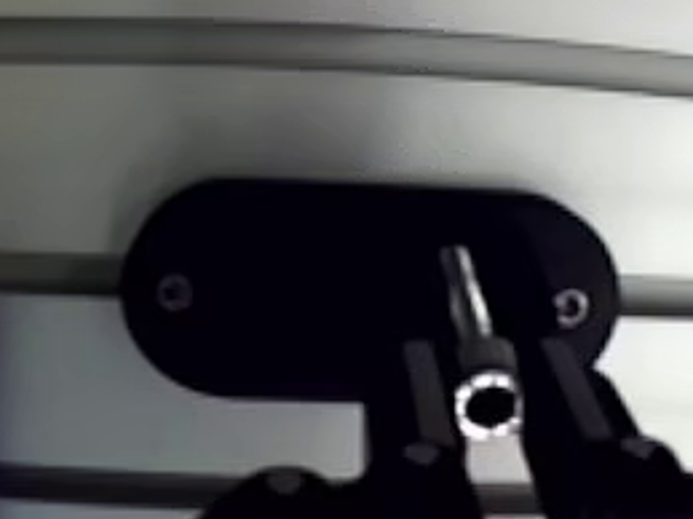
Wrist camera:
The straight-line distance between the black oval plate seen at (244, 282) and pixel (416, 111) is 0.050m.
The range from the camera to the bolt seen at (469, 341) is 0.178m.
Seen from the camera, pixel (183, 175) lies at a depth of 0.213m.
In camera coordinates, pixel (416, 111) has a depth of 0.213m.
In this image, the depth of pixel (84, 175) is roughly 0.211m.
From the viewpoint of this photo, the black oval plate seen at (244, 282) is 0.207m away.
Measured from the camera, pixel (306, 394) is 0.213m away.
